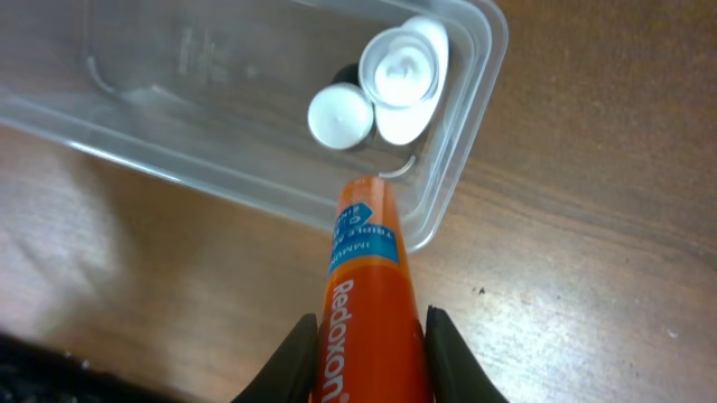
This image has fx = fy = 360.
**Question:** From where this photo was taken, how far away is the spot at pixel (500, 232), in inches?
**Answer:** 11.5 inches

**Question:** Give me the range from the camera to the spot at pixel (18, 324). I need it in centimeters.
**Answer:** 41.0 centimeters

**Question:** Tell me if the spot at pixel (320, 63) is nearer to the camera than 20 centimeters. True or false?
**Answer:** false

